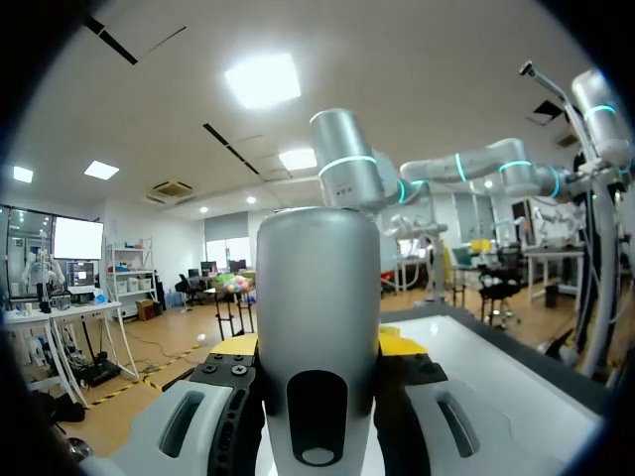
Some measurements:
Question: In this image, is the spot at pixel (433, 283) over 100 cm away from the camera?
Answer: yep

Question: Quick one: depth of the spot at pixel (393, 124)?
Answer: The depth is 235.8 cm.

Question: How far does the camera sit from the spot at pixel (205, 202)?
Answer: 429.9 cm from the camera.

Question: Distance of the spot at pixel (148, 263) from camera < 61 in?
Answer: nope

